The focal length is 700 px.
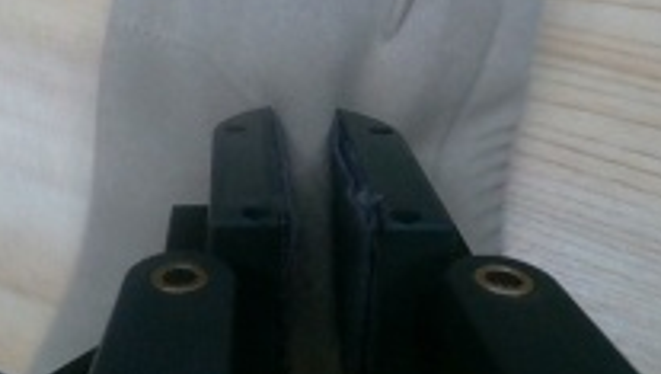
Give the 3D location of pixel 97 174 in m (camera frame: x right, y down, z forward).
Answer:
(-0.038, -0.002, 0.111)

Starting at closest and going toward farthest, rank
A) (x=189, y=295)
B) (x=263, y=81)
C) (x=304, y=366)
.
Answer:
(x=189, y=295), (x=304, y=366), (x=263, y=81)

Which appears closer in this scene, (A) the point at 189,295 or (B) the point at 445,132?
(A) the point at 189,295

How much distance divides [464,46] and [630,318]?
0.178ft

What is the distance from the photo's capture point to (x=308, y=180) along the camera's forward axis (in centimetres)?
10.5

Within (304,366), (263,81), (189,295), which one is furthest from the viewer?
(263,81)

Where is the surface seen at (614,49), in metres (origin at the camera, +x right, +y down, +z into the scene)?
(0.059, -0.029, 0.153)

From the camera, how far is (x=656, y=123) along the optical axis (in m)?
0.146

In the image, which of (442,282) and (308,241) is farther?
(308,241)

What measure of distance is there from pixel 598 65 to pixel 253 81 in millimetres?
76

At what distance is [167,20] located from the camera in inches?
4.94

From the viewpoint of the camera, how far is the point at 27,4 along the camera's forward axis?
0.452 ft

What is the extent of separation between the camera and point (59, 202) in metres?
0.117

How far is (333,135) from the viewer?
0.100 m

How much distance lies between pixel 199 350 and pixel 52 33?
99 millimetres

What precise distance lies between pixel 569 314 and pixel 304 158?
5.1cm

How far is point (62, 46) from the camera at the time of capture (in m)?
0.135

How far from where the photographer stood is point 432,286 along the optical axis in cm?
7.6

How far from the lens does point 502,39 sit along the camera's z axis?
13.2 centimetres

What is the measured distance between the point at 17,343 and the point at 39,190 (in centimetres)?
2.8

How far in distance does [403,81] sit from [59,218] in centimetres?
6.4

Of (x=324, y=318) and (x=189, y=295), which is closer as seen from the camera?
(x=189, y=295)

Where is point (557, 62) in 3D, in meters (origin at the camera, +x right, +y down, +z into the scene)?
(0.046, -0.026, 0.148)
